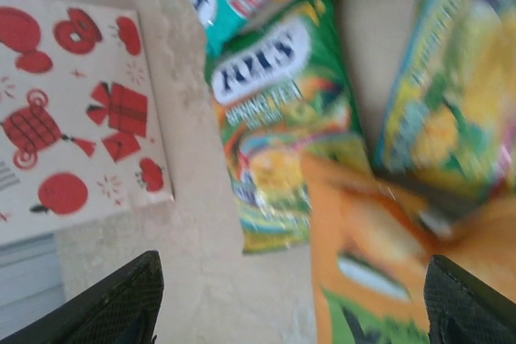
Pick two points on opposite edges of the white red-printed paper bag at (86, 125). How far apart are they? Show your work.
Actual span ≈ 20.3 cm
Edges: (86, 5), (86, 220)
Apparent span = 220 − 5 = 215 px
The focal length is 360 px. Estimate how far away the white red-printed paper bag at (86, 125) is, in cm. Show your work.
Depth = focal length × actual span / apparent span = 360 × 20.3 / 215 = 34.0 cm
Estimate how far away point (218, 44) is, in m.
0.283
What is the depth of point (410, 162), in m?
0.191
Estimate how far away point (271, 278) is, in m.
0.310
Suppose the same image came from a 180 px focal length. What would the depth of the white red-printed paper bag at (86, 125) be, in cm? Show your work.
Depth = focal length × actual span / apparent span = 180 × 20.3 / 215 = 17.0 cm
